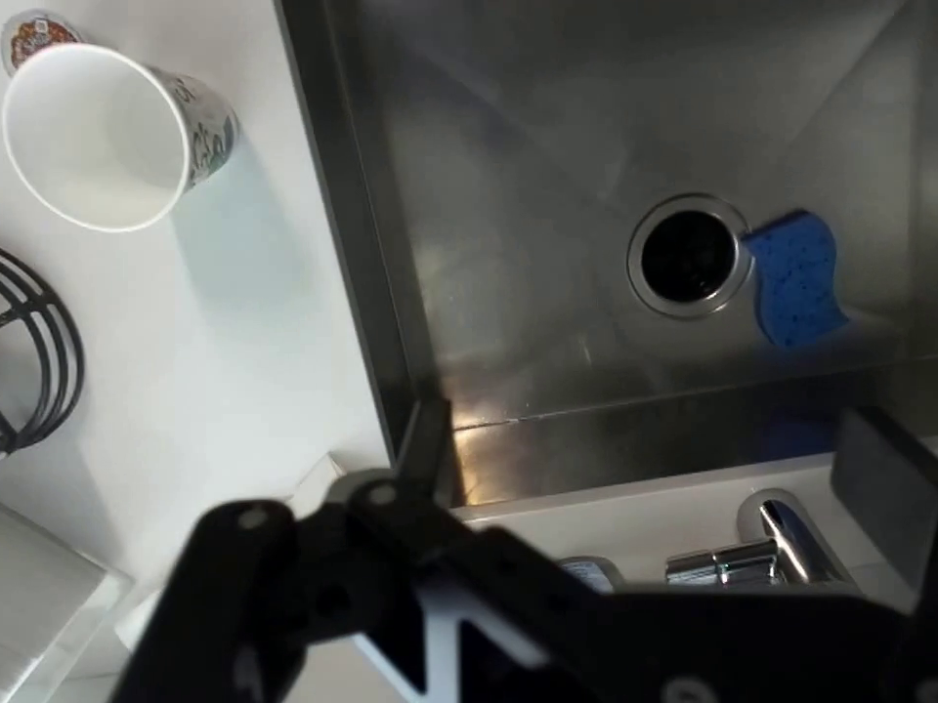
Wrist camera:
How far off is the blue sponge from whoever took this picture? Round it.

Seen from the camera, the blue sponge lies at a depth of 64 centimeters.

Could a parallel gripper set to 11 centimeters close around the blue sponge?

yes

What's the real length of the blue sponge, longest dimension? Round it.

Taking its longest dimension, the blue sponge measures about 12 centimeters.

